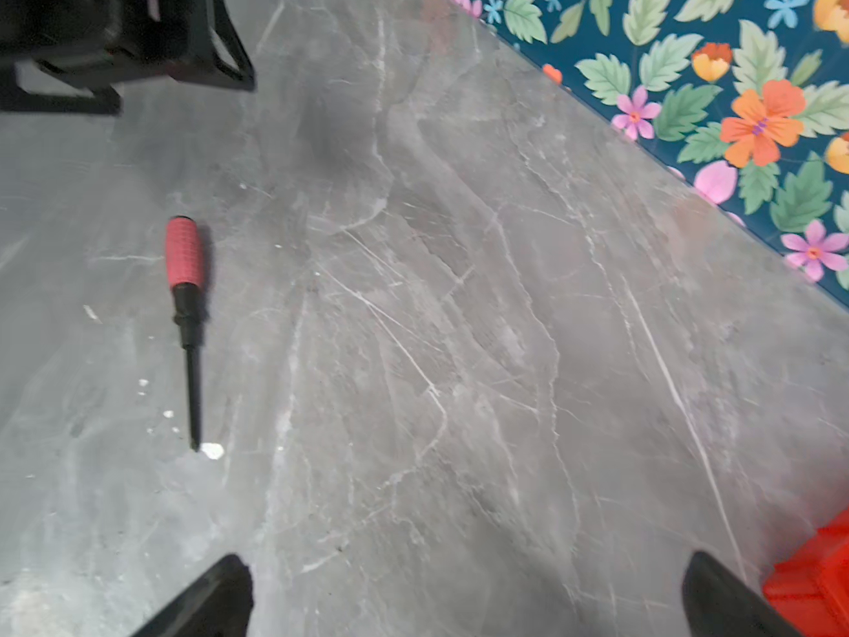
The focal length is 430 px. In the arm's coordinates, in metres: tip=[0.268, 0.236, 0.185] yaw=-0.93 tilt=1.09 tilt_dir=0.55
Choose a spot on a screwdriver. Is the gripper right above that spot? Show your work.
Screwdriver: at (186, 273)
Going straight down, the gripper lands at: (400, 623)
Offset right in the image ≈ -0.162 m
Offset up in the image ≈ 0.188 m
Image right, in the arm's axes = (cos(yaw), sin(yaw)) = (cos(-0.93), sin(-0.93)) = (0.598, -0.802)
Image up, in the arm's axes = (-sin(yaw), cos(yaw)) = (0.802, 0.598)
Move = offset right * image right + offset up * image up = -0.162 * (0.598, -0.802) + 0.188 * (0.802, 0.598) = (0.054, 0.242) m
Goal = tip + move = (0.268, 0.236) + (0.054, 0.242) = (0.322, 0.478) m
Distance to move = sqrt(0.054^2 + 0.242^2) = 0.248 m
Lined up (within 0.02 m)? 0.248 >= 0.02, so no
